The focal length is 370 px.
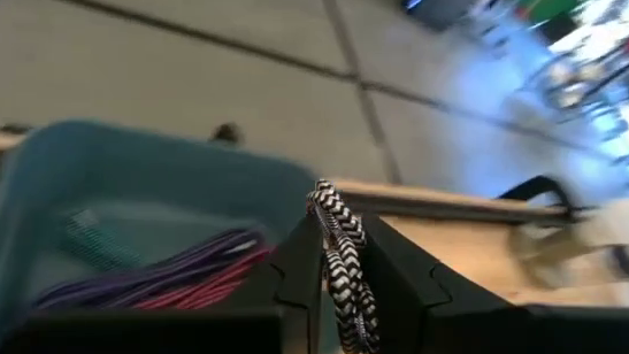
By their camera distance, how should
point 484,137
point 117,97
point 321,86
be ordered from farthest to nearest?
point 484,137 > point 321,86 > point 117,97

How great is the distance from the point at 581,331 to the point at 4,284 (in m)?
0.248

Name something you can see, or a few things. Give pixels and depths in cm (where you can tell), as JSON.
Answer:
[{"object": "braided black-and-white USB cable", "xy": [343, 269]}, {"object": "teal bin", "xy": [41, 184], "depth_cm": 22.3}]

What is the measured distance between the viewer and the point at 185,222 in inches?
11.83

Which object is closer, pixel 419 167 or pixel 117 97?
pixel 117 97

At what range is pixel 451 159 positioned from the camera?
7.903 feet

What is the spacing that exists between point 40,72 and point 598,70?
4628 mm

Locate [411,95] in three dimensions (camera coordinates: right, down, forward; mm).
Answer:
(671, -566, 2595)

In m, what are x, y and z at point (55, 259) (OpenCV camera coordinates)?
(-0.168, 0.053, 0.238)

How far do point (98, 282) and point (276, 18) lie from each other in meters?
2.299

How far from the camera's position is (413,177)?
6.832 ft

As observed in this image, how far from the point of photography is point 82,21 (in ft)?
4.952

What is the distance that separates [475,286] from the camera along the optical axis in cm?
6.6

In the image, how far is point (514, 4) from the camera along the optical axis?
4.559 meters

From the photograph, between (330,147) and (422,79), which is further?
(422,79)

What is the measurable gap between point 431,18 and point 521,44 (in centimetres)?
165.1

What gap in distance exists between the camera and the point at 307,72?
2.124 metres

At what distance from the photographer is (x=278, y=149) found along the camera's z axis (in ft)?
5.517
